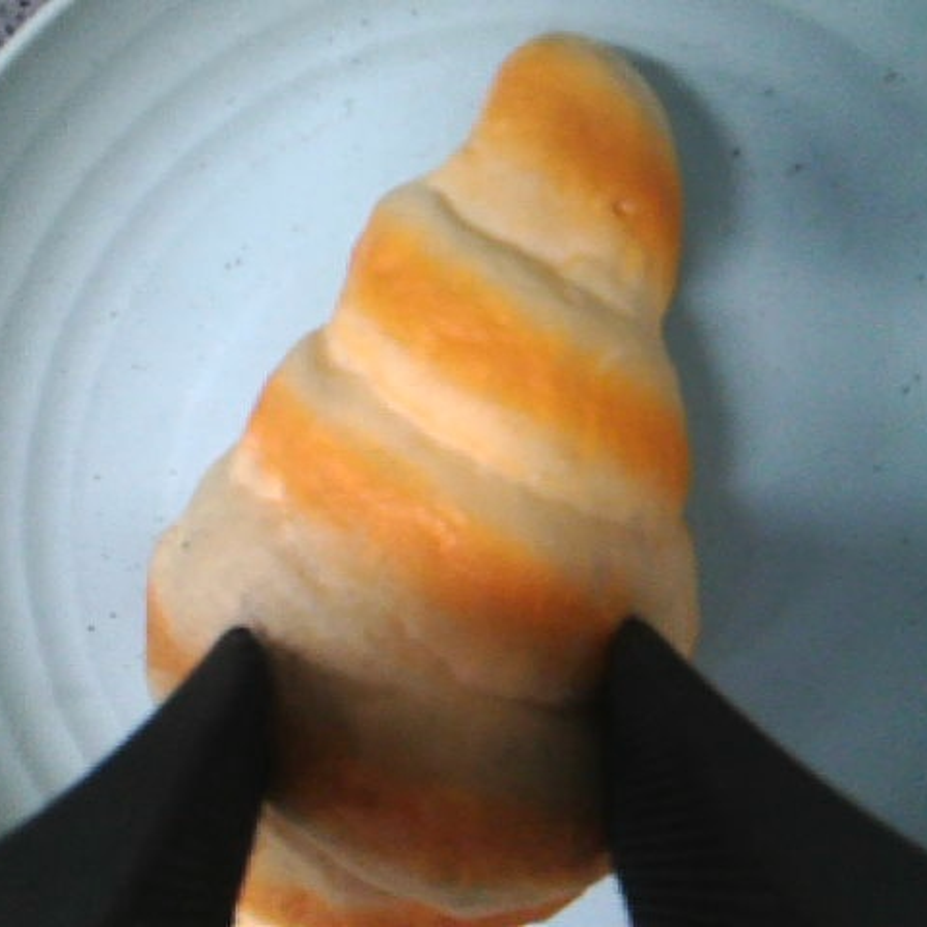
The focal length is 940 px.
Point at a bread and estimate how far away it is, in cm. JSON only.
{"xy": [437, 516], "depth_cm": 10.2}
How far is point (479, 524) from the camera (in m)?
0.101
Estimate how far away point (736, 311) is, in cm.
14.0
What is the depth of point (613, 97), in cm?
11.5
